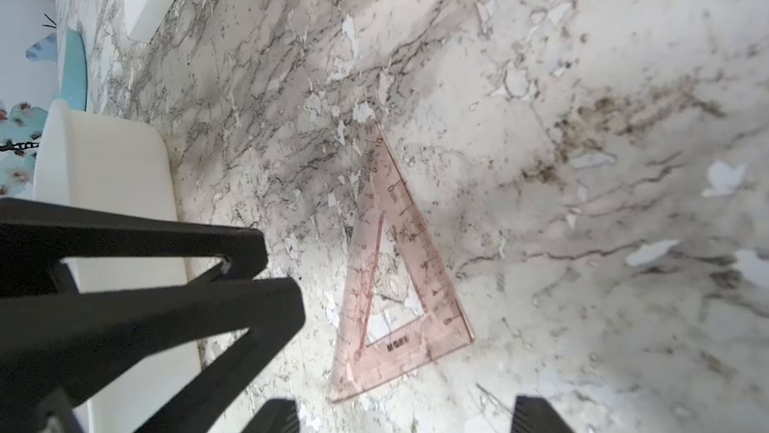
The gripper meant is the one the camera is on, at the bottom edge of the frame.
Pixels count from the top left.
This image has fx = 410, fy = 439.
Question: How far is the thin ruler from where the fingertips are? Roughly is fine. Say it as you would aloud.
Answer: Three inches

